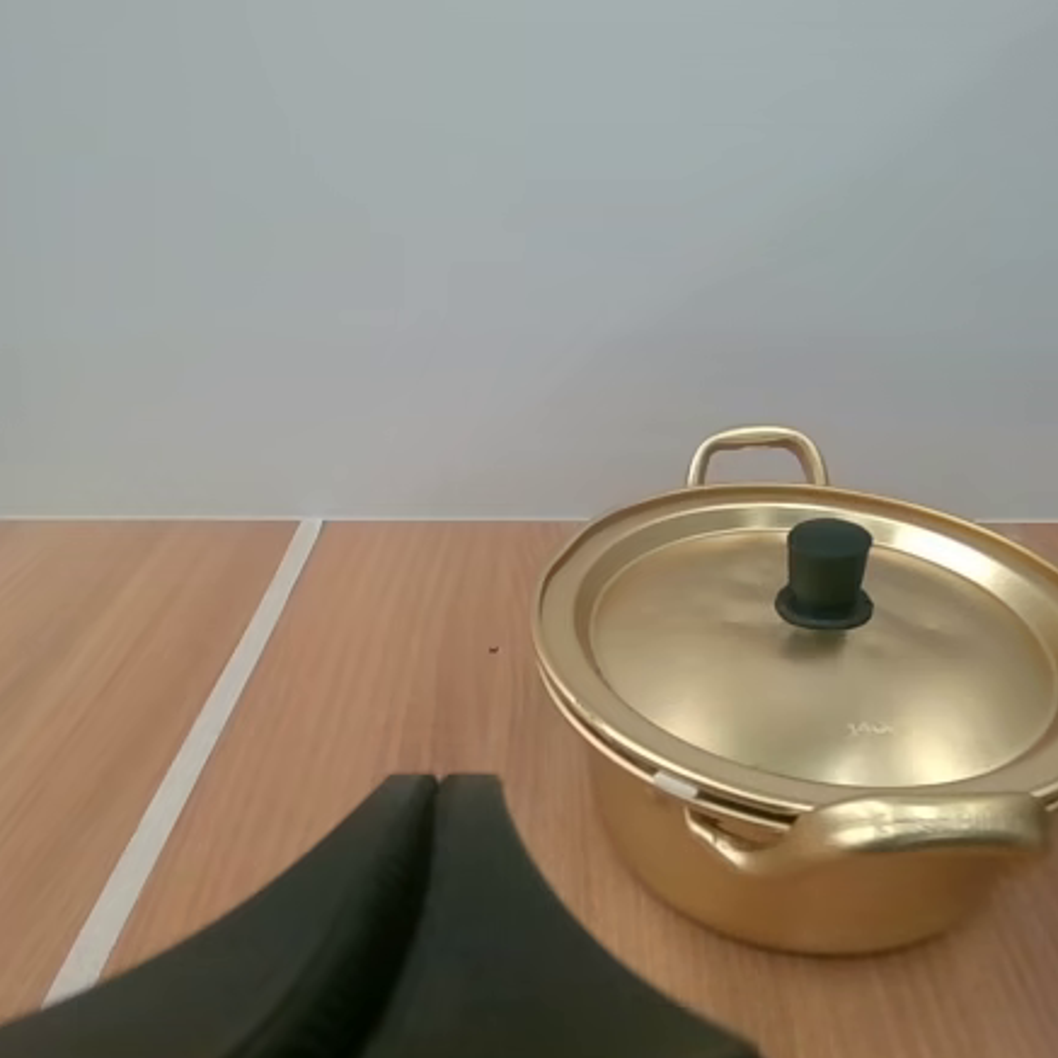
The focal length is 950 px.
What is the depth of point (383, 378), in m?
0.462
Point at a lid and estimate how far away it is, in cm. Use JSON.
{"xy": [785, 647], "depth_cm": 26.3}
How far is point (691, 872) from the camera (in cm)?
25.1
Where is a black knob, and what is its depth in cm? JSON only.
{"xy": [824, 594], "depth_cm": 26.6}
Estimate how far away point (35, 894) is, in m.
0.286
